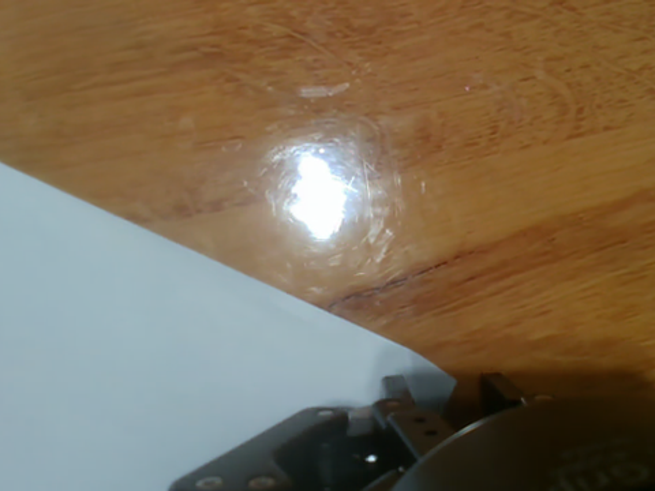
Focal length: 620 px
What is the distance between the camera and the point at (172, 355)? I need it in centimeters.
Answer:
That's 22.2 cm.
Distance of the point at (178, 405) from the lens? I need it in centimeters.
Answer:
Its depth is about 22.0 cm.
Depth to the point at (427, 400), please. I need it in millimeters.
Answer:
About 215 mm.
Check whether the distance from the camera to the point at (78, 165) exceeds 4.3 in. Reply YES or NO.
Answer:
YES.
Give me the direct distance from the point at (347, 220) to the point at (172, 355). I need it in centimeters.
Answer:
roughly 7.9 cm
